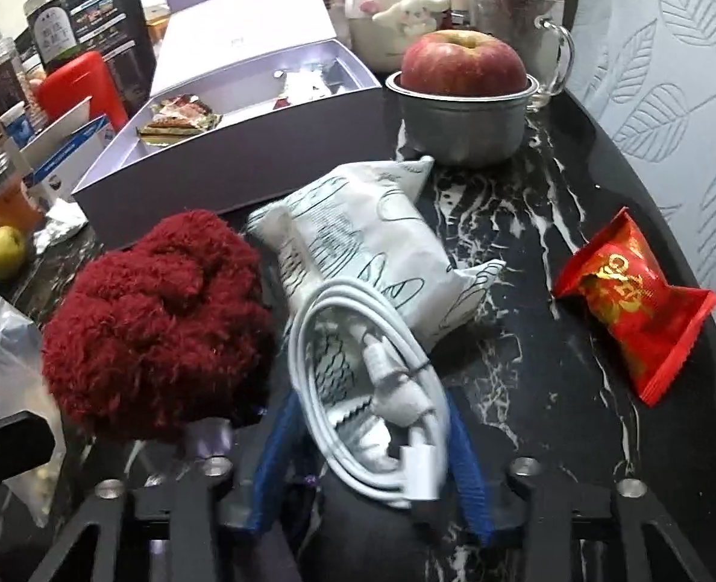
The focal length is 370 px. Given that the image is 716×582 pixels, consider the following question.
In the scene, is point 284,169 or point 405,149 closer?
point 284,169

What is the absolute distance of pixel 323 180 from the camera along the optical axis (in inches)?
5.74

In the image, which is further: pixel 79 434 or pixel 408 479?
pixel 79 434

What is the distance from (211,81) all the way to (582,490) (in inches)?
17.84

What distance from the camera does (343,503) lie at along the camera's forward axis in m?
0.110

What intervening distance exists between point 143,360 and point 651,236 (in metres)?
0.249

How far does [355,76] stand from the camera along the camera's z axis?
0.904ft

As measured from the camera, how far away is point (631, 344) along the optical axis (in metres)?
0.111

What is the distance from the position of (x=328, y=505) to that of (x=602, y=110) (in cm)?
50.6

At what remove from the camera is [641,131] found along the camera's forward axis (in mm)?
293

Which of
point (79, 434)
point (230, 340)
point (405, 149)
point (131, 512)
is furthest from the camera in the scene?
point (405, 149)

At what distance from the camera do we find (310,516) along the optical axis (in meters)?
0.109

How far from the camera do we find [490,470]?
7.4 centimetres

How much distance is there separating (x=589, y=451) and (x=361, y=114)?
20.8cm

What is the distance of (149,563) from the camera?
0.189 ft

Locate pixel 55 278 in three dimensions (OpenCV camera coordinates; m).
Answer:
(-0.258, -0.012, 0.238)

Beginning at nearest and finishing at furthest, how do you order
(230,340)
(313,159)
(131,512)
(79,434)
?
(131,512)
(230,340)
(79,434)
(313,159)

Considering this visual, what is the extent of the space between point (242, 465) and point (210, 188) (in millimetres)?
192

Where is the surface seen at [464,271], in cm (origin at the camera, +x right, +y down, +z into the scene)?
(3.8, -0.7, 12.8)

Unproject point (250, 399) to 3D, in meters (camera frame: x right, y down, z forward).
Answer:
(-0.044, 0.044, 0.142)

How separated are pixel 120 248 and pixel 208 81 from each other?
0.761ft

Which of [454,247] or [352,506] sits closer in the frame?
[352,506]

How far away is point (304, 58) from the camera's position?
353 millimetres
